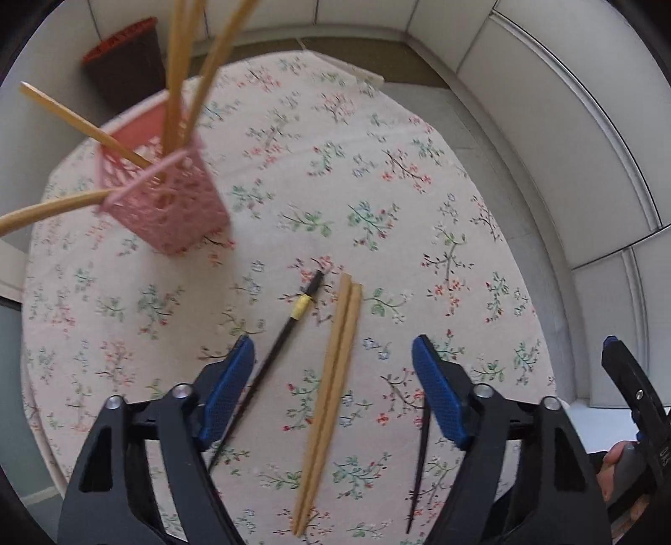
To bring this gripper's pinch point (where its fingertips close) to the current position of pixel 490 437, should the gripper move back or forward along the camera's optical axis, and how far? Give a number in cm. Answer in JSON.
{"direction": "back", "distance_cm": 8.0}

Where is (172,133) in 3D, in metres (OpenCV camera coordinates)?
(-0.110, -0.095, 0.130)

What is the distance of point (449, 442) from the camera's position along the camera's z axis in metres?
0.179

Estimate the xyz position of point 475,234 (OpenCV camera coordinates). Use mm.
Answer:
(142, -40, 235)

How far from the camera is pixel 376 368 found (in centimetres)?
19.0

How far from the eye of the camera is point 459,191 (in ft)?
0.810

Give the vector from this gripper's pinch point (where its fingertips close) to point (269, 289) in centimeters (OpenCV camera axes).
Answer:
(-5.1, -2.3, 6.5)

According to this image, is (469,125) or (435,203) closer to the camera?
(435,203)

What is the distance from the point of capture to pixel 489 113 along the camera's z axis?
0.589 metres

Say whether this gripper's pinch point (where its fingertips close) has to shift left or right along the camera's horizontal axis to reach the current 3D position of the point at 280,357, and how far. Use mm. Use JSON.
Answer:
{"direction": "left", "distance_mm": 41}

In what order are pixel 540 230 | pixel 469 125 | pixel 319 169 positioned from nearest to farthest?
pixel 319 169 → pixel 540 230 → pixel 469 125

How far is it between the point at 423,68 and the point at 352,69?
0.700 metres

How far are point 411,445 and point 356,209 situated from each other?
0.210m

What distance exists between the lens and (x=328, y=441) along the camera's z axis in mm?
168

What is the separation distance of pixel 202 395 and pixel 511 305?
0.888 ft

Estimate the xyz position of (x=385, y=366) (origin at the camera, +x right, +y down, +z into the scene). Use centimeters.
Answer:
(3.9, 7.2, 19.1)

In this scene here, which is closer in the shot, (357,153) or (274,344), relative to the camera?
(274,344)

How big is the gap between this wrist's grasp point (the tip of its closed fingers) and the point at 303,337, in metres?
0.065

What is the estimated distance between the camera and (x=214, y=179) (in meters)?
0.214

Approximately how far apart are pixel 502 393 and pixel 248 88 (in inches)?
17.24

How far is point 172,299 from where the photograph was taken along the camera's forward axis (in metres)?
0.181

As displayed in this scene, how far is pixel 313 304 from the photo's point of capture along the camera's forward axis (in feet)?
0.646

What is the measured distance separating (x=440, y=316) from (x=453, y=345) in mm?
29

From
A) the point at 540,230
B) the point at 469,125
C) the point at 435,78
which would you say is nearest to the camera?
the point at 540,230

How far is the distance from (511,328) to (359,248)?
0.576 ft

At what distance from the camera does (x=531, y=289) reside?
0.541 metres

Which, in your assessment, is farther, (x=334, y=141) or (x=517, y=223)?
(x=517, y=223)
